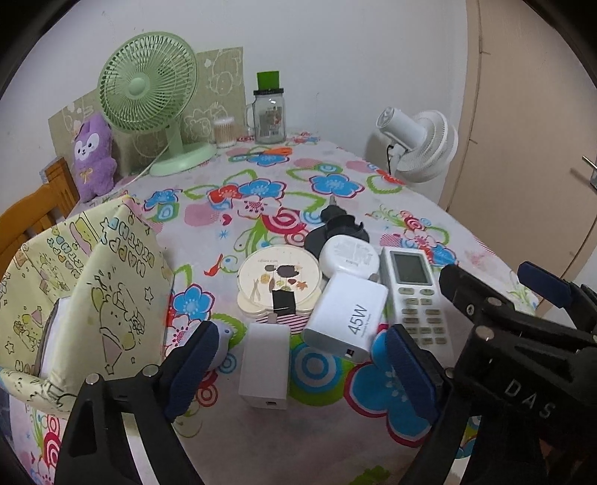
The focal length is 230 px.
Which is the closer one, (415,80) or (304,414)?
(304,414)

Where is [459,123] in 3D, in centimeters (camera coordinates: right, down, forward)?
(80.7, -69.8, 80.3)

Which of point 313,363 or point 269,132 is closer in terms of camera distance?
point 313,363

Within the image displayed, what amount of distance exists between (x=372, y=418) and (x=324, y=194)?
272 mm

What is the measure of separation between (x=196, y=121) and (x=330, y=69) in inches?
16.89

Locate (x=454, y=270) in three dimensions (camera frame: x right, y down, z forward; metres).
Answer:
(0.081, 0.005, 0.101)

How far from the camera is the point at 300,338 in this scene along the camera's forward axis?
6.36 inches

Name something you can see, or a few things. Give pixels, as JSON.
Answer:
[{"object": "white wall", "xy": [335, 55]}]

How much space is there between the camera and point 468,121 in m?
0.747

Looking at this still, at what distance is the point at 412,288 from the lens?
0.167 m

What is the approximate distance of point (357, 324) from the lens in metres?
0.141

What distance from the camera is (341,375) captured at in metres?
0.140

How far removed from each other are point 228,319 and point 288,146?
439mm

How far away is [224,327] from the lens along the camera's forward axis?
16.1 centimetres

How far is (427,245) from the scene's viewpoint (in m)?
0.234

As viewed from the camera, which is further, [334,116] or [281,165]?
[334,116]

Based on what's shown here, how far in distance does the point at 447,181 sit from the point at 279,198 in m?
1.175

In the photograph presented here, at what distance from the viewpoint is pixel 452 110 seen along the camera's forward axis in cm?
76.7
